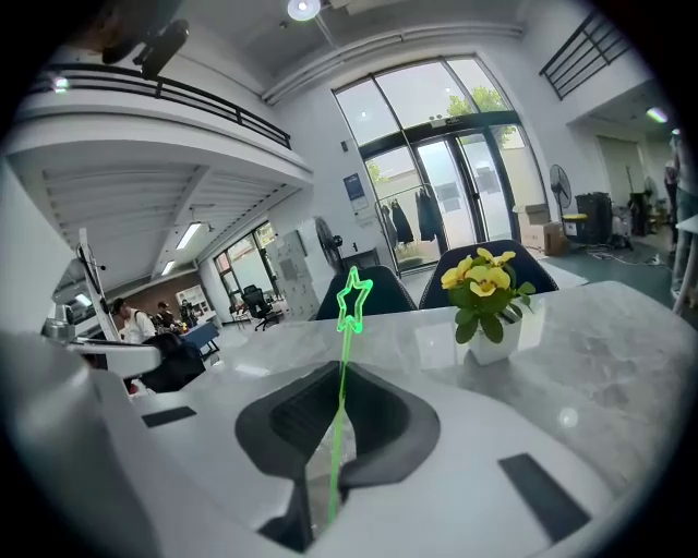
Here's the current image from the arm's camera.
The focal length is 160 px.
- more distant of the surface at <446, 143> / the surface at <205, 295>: The surface at <205, 295>.
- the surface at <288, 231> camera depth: 3.49 m.
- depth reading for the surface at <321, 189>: 2.98 m.
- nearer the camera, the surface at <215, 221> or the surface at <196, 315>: The surface at <215, 221>.
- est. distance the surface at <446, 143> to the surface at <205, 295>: 8.15 m.
